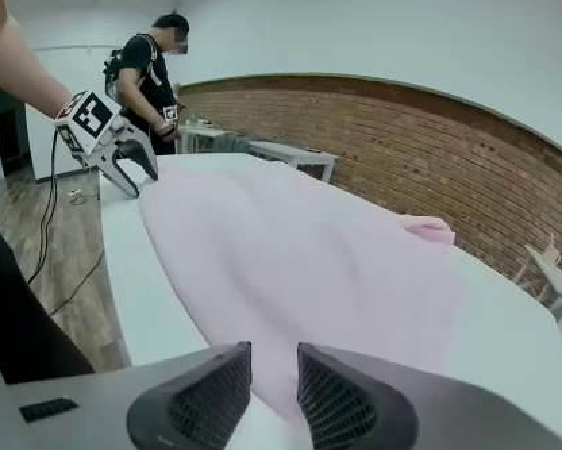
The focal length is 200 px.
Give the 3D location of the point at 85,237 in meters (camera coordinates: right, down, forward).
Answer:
(-1.620, 0.062, 1.282)

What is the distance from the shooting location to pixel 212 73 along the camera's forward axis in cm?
238.0

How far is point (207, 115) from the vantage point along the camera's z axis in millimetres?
2810

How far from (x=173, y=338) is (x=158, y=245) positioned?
0.130m

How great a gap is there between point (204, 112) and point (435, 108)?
2.946 meters

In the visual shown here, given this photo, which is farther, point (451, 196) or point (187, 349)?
point (451, 196)

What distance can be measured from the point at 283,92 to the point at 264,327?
229.6 centimetres

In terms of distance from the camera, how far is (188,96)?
9.995 feet

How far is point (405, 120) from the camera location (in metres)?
1.328

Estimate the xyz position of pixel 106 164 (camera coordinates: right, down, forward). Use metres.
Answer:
(-0.297, -0.112, 0.277)

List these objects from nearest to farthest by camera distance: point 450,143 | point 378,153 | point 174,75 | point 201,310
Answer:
point 201,310 < point 450,143 < point 378,153 < point 174,75

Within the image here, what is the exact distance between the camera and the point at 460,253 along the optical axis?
0.372m

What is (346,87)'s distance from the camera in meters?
1.534

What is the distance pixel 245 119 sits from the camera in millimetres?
2348

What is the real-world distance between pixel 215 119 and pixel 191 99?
882 mm

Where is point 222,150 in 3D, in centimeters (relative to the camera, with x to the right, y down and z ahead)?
(-50.9, -65.9, 170.5)

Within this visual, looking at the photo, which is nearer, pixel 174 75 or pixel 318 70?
pixel 318 70

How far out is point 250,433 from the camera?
0.097 m

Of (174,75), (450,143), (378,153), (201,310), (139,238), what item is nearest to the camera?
(201,310)

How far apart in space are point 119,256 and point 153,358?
0.137 metres

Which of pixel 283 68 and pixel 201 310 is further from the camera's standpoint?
pixel 283 68

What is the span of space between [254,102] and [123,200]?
7.620 ft

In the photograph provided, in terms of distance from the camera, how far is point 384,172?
153.4 cm
